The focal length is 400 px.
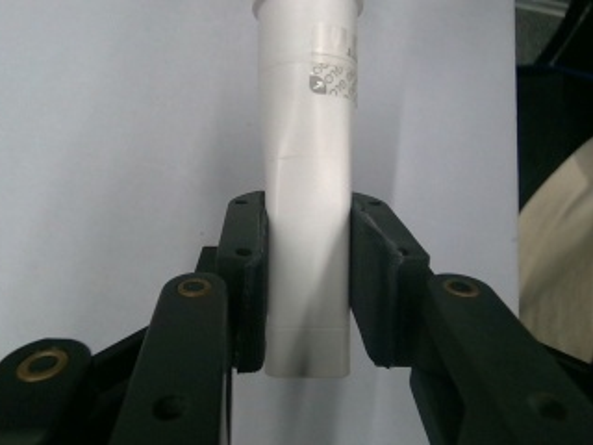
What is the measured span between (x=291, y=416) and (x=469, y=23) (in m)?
0.174

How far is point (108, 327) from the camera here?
0.404ft

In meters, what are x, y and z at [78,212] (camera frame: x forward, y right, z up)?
(0.134, -0.075, 0.003)

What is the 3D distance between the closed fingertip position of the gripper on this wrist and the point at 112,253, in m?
0.068

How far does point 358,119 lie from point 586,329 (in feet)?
0.454

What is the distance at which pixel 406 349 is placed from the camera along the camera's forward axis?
74mm

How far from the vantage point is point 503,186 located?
0.500 feet

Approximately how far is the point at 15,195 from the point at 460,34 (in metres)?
0.187

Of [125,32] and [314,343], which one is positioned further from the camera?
[125,32]

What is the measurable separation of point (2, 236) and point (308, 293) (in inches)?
4.39

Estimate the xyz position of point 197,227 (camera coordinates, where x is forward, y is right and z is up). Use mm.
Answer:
(137, -34, -2)

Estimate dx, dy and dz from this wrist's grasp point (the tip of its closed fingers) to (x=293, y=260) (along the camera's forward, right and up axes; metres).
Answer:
(-0.031, -0.004, 0.000)

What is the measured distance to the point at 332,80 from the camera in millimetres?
82

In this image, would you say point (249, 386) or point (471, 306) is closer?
point (471, 306)

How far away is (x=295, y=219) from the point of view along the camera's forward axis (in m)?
0.082

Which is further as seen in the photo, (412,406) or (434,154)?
(434,154)

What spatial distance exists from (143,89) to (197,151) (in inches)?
1.37

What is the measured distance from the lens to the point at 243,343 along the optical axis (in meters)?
0.073

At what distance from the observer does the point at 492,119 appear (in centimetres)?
16.2

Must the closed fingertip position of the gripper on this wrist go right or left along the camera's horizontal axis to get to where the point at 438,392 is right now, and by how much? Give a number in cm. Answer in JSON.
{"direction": "right", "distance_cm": 1.8}

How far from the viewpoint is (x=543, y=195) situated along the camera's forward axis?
0.250 m

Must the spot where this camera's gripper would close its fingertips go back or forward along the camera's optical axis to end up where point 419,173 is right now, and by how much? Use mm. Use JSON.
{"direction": "forward", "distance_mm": 37}

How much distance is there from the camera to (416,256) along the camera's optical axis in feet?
0.230

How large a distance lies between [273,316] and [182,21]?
0.138 m

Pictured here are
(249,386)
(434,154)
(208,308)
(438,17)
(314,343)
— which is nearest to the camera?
(208,308)

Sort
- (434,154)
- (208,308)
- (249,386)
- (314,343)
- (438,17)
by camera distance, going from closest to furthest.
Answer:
(208,308) → (314,343) → (249,386) → (434,154) → (438,17)

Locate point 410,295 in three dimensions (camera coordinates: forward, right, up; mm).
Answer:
(72, 20, -13)
